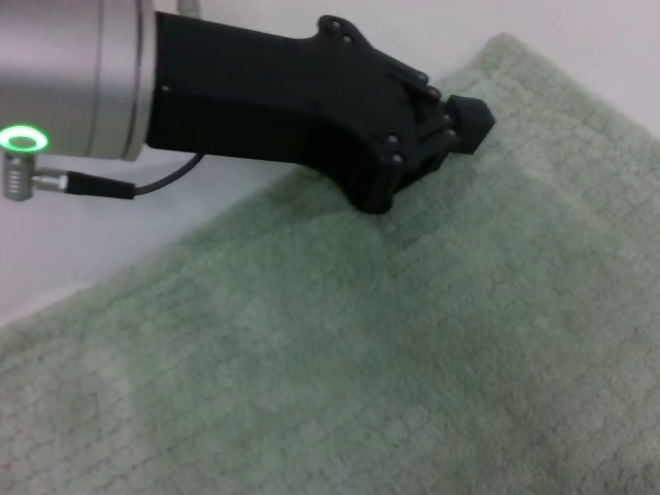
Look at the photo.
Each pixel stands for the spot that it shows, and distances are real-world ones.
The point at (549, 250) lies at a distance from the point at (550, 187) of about 1.3 in.
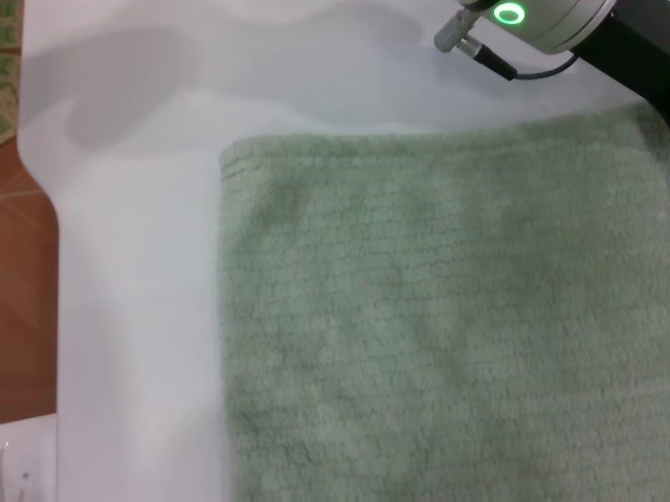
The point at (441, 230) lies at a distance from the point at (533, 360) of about 3.1 in.
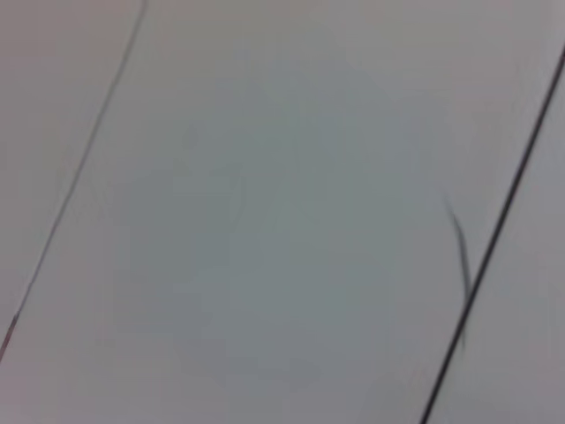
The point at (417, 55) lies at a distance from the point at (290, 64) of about 4.2 in.
